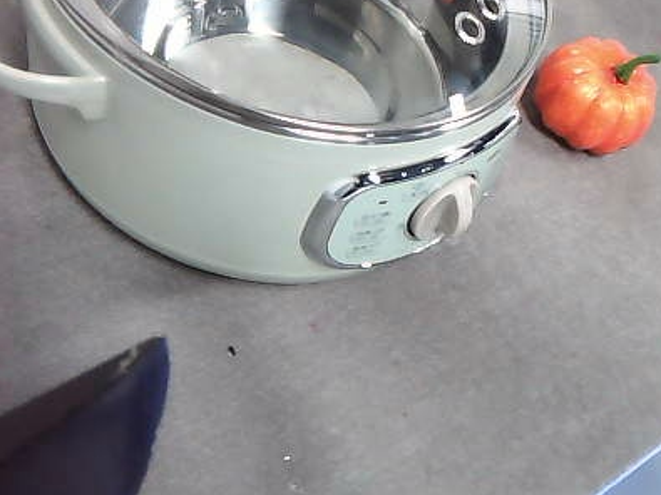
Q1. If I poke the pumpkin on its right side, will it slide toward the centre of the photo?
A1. yes

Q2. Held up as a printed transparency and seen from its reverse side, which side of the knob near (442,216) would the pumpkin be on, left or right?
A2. left

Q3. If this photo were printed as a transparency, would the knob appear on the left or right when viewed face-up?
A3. right

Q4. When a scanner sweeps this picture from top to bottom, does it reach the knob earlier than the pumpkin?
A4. no

